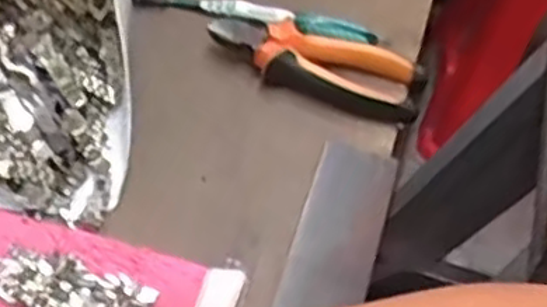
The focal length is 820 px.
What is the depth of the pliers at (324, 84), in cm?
57.6
